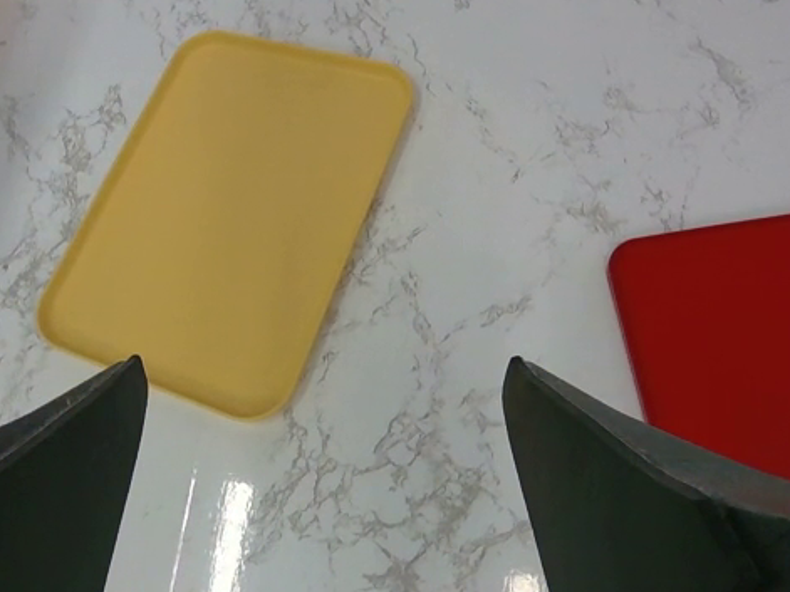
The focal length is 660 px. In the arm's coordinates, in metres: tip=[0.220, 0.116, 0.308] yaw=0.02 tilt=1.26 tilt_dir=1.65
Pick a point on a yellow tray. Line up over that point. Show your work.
Yellow tray: pixel (203, 264)
Where the gripper would land: (416, 494)
Gap right in the picture ≈ -0.153 m
Gap up in the picture ≈ 0.174 m
Picture right, in the arm's axes = (cos(yaw), sin(yaw)) = (cos(0.02), sin(0.02)) = (1.000, 0.020)
Picture up, in the arm's axes = (-sin(yaw), cos(yaw)) = (-0.020, 1.000)
Move = gap right × picture right + gap up × picture up = -0.153 × (1.000, 0.020) + 0.174 × (-0.020, 1.000) = (-0.156, 0.171) m
Goal = tip + move = (0.220, 0.116) + (-0.156, 0.171) = (0.064, 0.287) m
Distance to move = √((-0.156)² + 0.171²) = 0.231 m
Lined up to begin with (within 0.02 m)? 0.231 ≥ 0.02, so no
